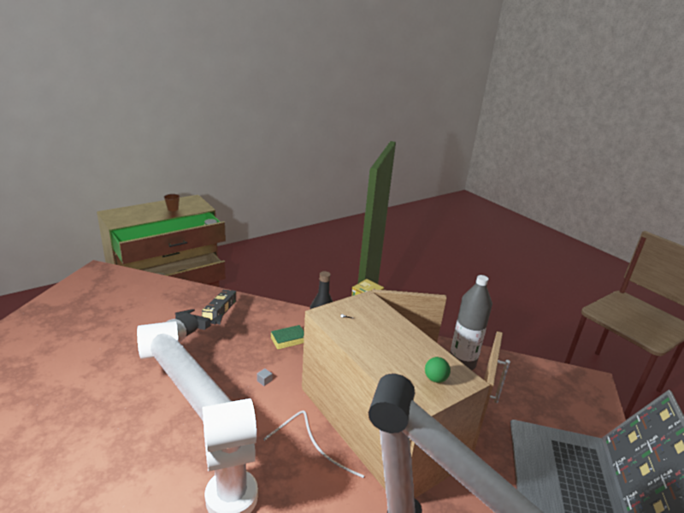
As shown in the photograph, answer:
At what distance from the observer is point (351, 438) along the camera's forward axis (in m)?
1.25

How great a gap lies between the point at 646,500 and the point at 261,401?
0.95 meters

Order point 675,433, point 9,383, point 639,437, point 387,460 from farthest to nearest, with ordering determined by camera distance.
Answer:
point 9,383, point 639,437, point 675,433, point 387,460

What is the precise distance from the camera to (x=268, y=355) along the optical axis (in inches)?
61.14

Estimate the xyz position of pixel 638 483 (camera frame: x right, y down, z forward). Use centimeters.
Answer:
(68.4, 52.4, 115.8)

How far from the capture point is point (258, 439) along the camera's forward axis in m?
1.27

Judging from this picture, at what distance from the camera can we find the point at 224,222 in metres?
2.87

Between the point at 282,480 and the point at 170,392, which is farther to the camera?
the point at 170,392

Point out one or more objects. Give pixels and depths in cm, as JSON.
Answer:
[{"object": "laptop", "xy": [604, 464], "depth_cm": 126.3}, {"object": "ball", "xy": [437, 369], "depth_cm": 108.1}, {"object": "box", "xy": [220, 303], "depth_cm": 151.6}, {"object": "cube", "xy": [264, 377], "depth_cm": 142.1}]

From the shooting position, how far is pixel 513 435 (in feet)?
4.35

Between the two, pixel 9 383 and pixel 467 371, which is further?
pixel 9 383

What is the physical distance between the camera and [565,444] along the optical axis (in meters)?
1.31

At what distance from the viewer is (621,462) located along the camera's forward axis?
1235 millimetres

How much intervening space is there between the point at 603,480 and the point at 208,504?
934 millimetres

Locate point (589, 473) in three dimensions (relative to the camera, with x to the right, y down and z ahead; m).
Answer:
(0.610, 0.534, 1.236)

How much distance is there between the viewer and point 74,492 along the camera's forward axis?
110.6 centimetres

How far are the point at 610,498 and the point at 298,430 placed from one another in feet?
2.50

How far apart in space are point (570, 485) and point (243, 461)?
783 millimetres
